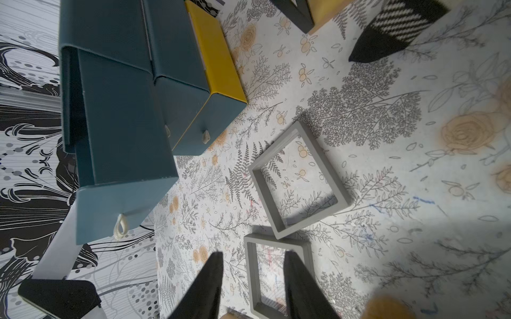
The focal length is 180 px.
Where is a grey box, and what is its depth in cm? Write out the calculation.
Pixel: (299, 129)
Edge pixels: (276, 140), (315, 222)
Size in the image = sqrt((315 - 276)**2 + (222 - 140)**2) = 91 px
Actual size ~ 10.8 cm
Distance = focal length * actual size / size in the image = 180 * 10.8 / 91 = 21.4 cm
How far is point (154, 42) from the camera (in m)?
0.222
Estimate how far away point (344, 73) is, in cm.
20.4
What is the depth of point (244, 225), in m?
0.321
